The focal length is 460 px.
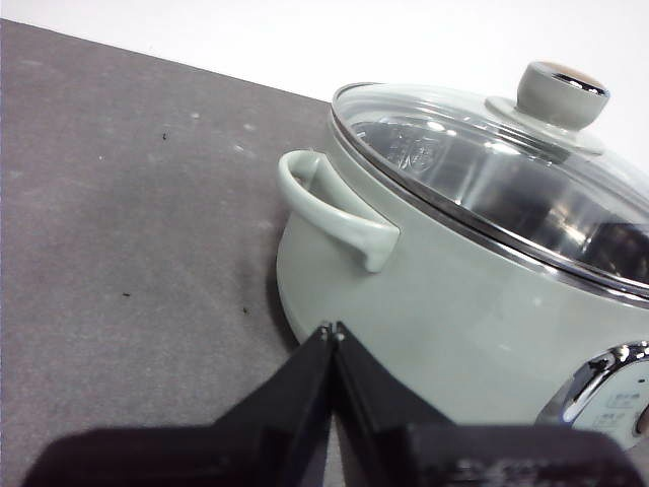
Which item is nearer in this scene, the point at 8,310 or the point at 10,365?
the point at 10,365

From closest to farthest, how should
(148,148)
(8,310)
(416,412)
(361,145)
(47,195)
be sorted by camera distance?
(416,412) < (361,145) < (8,310) < (47,195) < (148,148)

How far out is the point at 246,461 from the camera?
53 millimetres

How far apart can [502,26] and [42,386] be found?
81.6 cm

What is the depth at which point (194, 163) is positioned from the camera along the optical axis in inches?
17.25

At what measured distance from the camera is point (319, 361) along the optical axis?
105 mm

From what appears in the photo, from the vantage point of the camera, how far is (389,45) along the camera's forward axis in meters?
0.748

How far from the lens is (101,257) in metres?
0.298

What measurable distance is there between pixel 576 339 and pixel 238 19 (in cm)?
65.5

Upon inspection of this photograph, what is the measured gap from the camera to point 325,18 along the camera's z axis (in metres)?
0.703

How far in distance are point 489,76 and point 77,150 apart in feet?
2.260

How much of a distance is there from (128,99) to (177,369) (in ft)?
1.234

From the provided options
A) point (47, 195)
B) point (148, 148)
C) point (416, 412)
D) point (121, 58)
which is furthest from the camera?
point (121, 58)

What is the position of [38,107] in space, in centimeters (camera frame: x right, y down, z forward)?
(-27.5, -12.9, 43.3)

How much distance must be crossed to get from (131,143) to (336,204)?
293mm

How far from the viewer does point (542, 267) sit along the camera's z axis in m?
0.178

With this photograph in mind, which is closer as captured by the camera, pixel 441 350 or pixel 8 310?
pixel 441 350

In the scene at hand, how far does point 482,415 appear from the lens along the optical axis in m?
0.210

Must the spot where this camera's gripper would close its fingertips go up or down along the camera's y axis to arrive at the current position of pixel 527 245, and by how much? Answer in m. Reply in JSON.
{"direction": "up", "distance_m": 0.027}

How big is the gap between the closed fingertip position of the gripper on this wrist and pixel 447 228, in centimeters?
8.0

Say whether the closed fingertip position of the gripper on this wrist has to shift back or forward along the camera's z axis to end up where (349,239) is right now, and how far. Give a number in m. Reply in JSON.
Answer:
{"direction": "forward", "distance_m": 0.065}

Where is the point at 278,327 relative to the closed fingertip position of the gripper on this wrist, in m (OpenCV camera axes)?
(-0.034, 0.027, 0.163)

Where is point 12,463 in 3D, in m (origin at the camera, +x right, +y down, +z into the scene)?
(-0.130, 0.089, 0.187)

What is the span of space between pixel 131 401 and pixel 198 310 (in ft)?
0.236

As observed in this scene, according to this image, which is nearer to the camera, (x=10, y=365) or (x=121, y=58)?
(x=10, y=365)

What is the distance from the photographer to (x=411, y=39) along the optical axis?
0.750 m

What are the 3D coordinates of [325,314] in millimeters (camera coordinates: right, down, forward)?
(-4, 37, 242)
